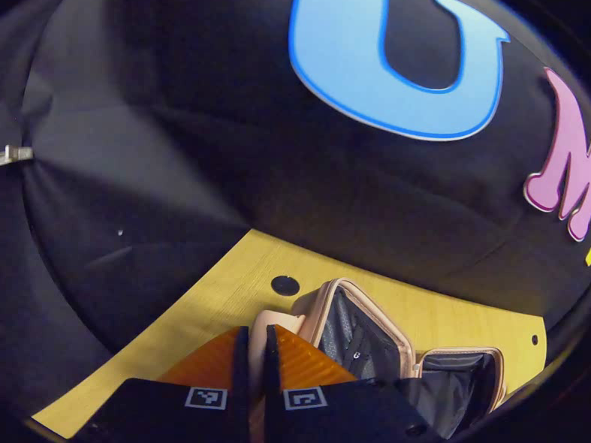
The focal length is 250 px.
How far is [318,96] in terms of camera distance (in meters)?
0.262

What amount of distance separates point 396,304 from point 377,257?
0.129m

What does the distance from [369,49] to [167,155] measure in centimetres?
40.6

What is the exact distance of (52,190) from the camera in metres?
0.273

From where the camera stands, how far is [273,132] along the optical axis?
1.098 feet

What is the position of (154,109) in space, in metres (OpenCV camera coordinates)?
(-0.250, -0.237, 0.339)

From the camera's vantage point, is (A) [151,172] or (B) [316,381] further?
(A) [151,172]

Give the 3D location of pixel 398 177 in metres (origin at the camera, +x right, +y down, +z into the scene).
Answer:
(0.151, -0.070, 0.322)

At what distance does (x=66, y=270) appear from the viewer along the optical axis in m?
0.326

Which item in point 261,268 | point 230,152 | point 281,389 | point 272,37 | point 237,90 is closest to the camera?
point 281,389

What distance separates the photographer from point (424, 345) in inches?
14.60

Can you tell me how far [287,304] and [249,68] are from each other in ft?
1.435

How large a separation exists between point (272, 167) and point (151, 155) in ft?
0.793

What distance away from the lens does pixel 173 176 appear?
1.407 feet

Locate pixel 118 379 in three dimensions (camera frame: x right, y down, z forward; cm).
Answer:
(-22.5, 25.2, 18.8)

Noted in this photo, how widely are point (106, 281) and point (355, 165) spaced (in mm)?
579

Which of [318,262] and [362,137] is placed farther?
[318,262]

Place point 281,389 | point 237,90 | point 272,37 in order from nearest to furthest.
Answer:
1. point 281,389
2. point 272,37
3. point 237,90

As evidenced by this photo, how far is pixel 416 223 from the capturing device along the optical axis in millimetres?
370

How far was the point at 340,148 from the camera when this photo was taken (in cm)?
32.0

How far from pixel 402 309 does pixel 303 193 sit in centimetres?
34.9

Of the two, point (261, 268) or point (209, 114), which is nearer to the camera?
point (209, 114)

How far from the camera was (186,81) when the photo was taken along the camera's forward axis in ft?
0.961
